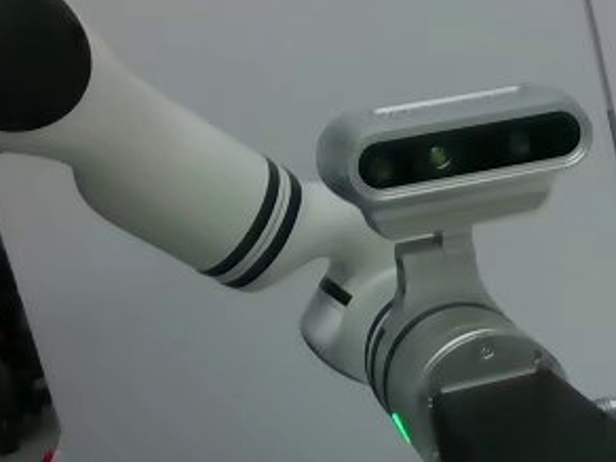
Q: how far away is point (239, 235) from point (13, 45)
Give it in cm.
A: approximately 13.1 cm
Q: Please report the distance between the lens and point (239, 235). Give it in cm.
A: approximately 57.2 cm
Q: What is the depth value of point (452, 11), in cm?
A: approximately 83.4 cm
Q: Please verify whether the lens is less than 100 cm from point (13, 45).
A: yep
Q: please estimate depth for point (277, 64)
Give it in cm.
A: approximately 85.7 cm
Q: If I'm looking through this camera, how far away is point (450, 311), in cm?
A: approximately 50.3 cm
